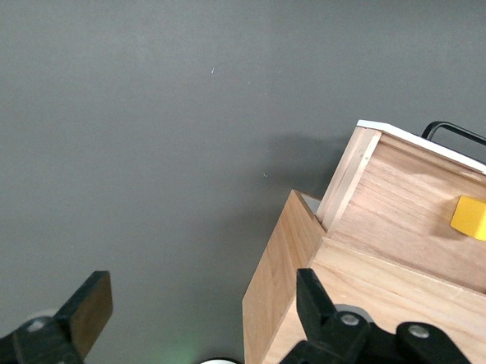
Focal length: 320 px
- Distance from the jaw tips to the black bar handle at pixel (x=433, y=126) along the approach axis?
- About 25.1 centimetres
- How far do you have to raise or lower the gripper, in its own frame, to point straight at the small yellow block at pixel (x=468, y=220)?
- Down 2.8 centimetres
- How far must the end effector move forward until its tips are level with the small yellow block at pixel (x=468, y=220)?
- About 26.0 centimetres
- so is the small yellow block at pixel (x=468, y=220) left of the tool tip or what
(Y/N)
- N
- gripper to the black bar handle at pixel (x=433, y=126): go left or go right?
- Right
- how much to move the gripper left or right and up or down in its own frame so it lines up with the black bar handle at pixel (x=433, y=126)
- Right 27.7 centimetres and up 9.7 centimetres
